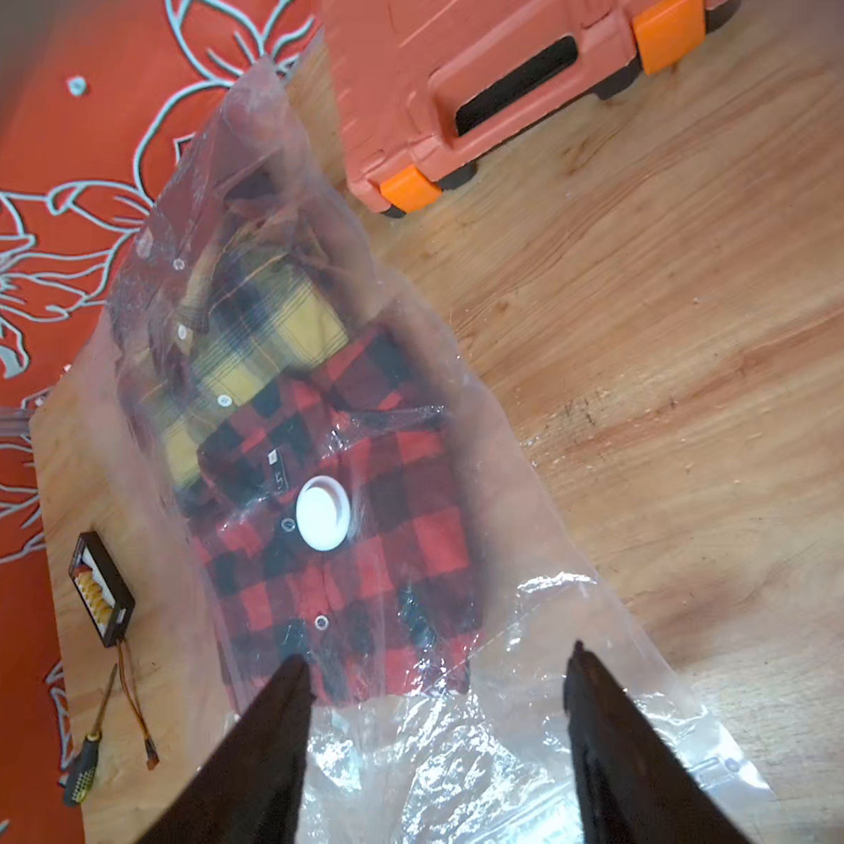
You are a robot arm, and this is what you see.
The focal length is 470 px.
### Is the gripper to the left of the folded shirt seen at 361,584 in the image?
no

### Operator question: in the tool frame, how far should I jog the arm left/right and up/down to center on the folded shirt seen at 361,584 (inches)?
2.4 to the left / 7.0 down

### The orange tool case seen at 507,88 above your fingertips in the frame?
yes

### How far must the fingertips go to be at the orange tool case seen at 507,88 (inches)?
13.7

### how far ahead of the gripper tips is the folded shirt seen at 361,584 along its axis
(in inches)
8.0

